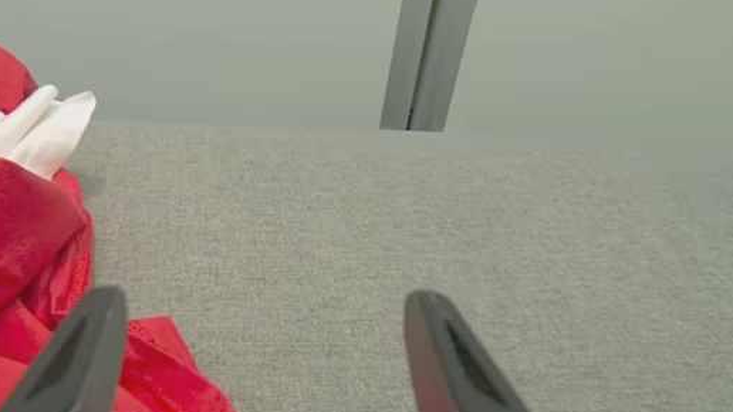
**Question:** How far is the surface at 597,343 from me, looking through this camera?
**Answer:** The surface at 597,343 sits about 296 mm away.

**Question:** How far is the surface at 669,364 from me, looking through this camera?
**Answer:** The surface at 669,364 sits about 292 mm away.

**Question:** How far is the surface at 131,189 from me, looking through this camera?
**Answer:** The surface at 131,189 sits about 351 mm away.

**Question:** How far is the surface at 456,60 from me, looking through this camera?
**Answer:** The surface at 456,60 sits about 794 mm away.

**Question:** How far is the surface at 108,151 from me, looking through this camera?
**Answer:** The surface at 108,151 sits about 393 mm away.

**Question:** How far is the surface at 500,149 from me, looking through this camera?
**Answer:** The surface at 500,149 sits about 473 mm away.

